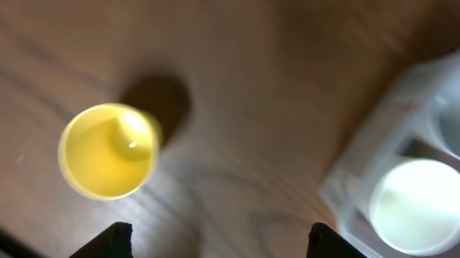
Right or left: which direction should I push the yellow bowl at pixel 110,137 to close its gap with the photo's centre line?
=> right
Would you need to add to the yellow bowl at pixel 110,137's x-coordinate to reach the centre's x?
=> yes
